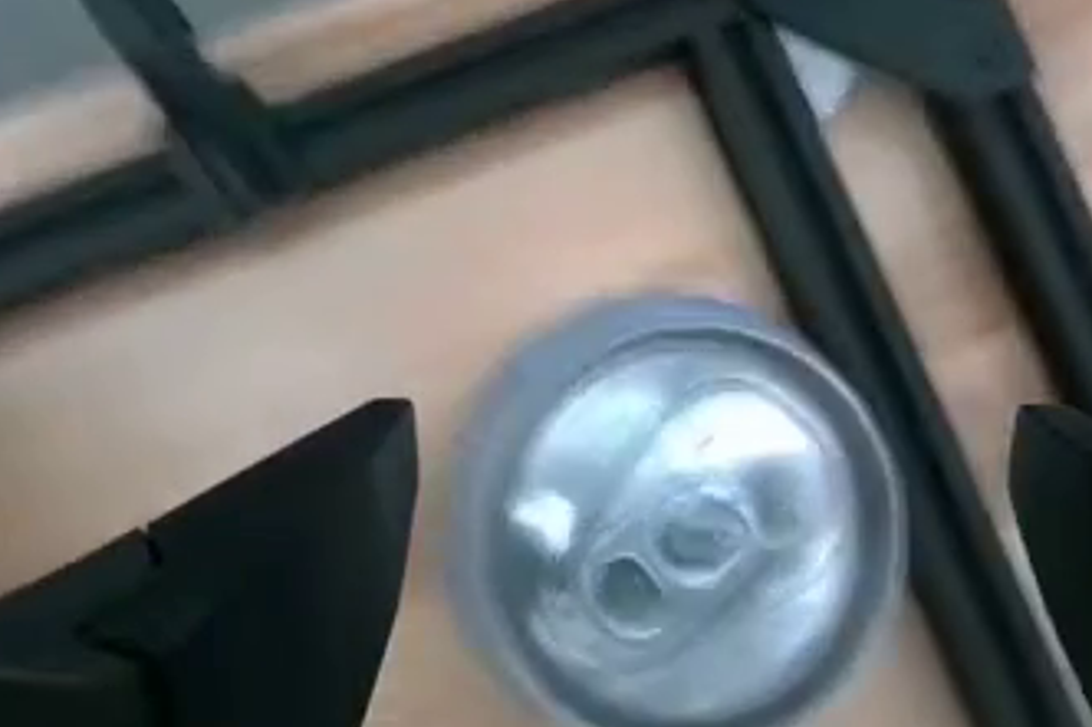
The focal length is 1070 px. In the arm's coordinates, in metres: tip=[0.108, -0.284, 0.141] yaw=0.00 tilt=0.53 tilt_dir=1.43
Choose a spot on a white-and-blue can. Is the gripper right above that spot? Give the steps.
White-and-blue can: pixel (675, 531)
Going straight down, the gripper lands at: (617, 444)
Offset right in the picture ≈ -0.002 m
Offset up in the picture ≈ -0.010 m
Picture right, in the arm's axes = (cos(yaw), sin(yaw)) = (cos(0.00), sin(0.00)) = (1.000, 0.000)
Picture up, in the arm's axes = (-sin(yaw), cos(yaw)) = (0.000, 1.000)
Move = offset right × picture right + offset up × picture up = -0.002 × (1.000, 0.000) + (-0.010) × (0.000, 1.000) = (-0.002, -0.010) m
Target = tip + move = (0.108, -0.284) + (-0.002, -0.010) = (0.106, -0.294) m
Distance to move = √((-0.002)² + (-0.010)²) = 0.010 m
Lined up (within 0.02 m)? 0.010 < 0.02, so yes
